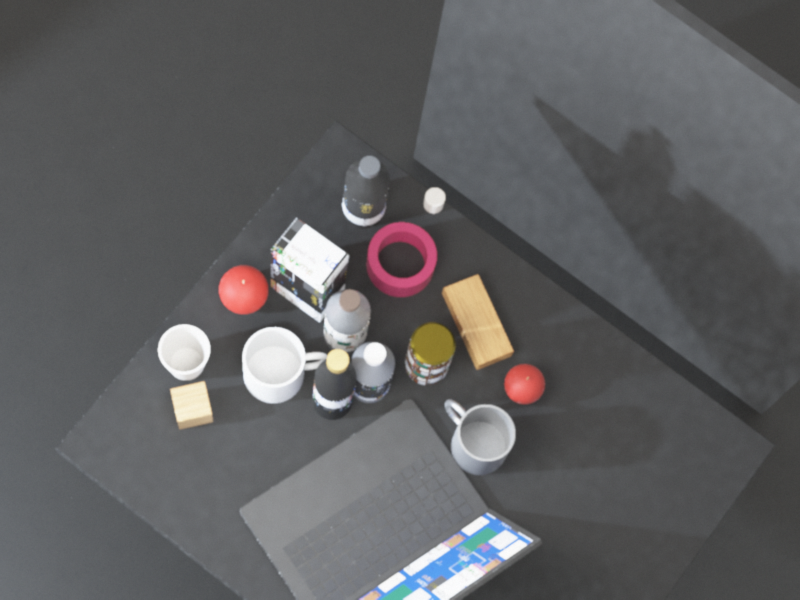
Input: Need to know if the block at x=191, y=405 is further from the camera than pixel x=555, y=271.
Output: Nope.
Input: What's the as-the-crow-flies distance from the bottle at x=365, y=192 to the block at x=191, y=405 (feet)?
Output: Roughly 1.3 feet.
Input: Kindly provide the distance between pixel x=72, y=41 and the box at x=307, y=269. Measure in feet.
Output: Roughly 4.4 feet.
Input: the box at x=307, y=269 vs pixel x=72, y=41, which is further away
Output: Pixel x=72, y=41.
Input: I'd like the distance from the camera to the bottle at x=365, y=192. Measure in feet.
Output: Roughly 8.8 feet.
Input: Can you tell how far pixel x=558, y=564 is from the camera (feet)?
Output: Roughly 8.8 feet.
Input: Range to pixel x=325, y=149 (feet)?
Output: Roughly 9.4 feet.
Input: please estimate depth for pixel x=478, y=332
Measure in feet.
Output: Roughly 9.1 feet.
